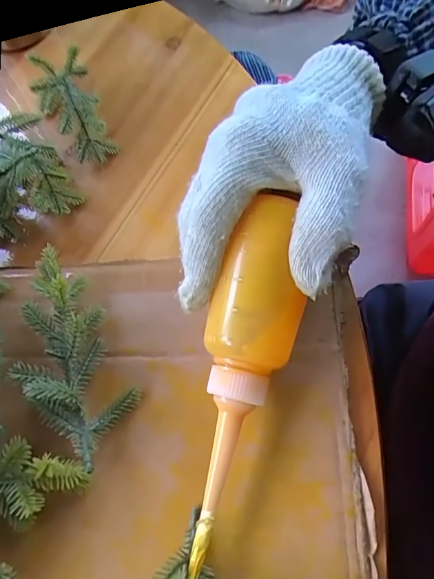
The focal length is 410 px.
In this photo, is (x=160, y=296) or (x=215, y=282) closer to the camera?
(x=215, y=282)

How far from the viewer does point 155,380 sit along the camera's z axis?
236 millimetres

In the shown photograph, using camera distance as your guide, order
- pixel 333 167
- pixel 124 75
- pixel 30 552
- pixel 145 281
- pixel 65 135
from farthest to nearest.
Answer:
pixel 124 75
pixel 65 135
pixel 145 281
pixel 30 552
pixel 333 167

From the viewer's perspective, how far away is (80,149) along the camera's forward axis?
31.7 centimetres

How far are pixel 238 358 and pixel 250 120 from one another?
0.110 meters

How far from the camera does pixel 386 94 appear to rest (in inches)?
8.34

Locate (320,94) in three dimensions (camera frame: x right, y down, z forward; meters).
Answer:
(0.050, -0.094, 0.195)

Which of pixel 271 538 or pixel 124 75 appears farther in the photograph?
pixel 124 75

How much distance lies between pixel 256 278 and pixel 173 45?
0.291 m

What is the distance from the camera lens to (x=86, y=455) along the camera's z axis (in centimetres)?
20.5

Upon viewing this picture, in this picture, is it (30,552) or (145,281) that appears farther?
(145,281)

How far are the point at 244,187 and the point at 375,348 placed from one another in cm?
24.5

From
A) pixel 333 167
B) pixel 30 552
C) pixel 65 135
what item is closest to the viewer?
pixel 333 167

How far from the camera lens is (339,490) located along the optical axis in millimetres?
199

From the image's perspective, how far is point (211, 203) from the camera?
0.188 meters

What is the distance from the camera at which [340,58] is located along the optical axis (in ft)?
0.683

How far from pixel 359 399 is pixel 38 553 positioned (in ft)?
0.609

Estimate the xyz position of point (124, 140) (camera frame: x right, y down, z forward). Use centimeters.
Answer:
(-7.6, -12.2, 33.1)

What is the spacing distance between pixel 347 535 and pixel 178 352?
126 mm

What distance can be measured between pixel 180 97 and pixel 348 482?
304 mm

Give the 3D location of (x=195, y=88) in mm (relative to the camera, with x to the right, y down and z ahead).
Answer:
(-17, -166, 334)

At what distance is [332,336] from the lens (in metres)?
0.233

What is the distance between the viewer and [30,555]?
20.6 centimetres
